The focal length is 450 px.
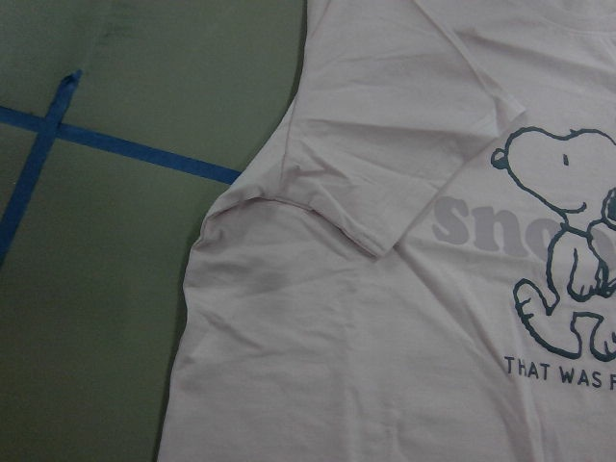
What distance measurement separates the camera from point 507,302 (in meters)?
0.292

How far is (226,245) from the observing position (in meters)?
0.266

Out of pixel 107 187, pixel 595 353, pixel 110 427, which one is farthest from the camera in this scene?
pixel 595 353

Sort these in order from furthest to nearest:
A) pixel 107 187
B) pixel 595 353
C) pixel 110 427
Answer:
pixel 595 353 → pixel 107 187 → pixel 110 427

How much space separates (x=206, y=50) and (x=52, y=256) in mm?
161

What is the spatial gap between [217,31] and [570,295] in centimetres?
29.8

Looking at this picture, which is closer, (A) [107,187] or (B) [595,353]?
(A) [107,187]

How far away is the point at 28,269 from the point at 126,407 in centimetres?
9.3

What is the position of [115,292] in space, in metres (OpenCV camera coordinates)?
(-0.108, 0.033, 0.251)

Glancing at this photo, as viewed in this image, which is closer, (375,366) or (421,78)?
(375,366)

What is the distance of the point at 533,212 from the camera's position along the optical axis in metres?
0.312

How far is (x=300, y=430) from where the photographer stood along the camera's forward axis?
251 millimetres

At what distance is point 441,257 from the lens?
290mm

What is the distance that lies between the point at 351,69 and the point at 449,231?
13.1 centimetres

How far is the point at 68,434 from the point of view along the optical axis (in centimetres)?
23.0

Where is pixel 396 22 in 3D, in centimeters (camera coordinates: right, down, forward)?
(6.5, -15.6, 33.1)

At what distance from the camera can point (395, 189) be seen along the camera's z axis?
29.6 cm

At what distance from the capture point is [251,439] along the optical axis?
246 mm

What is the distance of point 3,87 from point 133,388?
19.4 cm

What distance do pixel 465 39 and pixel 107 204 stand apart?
0.280 meters

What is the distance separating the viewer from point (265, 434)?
0.811 feet

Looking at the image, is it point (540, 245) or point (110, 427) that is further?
point (540, 245)

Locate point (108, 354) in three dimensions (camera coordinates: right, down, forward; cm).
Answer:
(-10.8, 6.6, 24.3)
